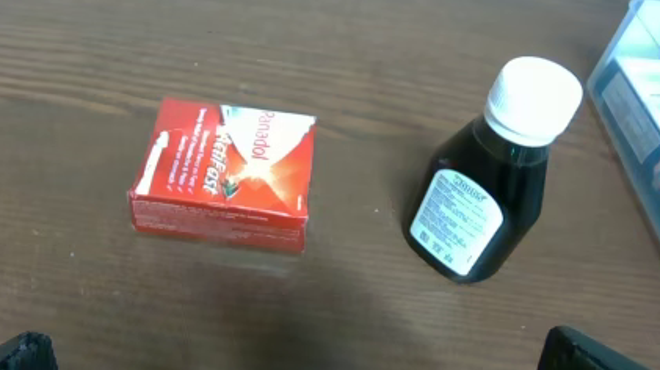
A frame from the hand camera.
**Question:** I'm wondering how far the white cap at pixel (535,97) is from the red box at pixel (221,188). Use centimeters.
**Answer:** Approximately 13.9 centimeters.

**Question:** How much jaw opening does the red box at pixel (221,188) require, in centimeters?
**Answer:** Approximately 7.9 centimeters.

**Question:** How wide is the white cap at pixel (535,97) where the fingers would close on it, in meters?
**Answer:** Approximately 0.030 meters.

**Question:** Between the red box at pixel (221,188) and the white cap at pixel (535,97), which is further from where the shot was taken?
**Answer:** The red box.

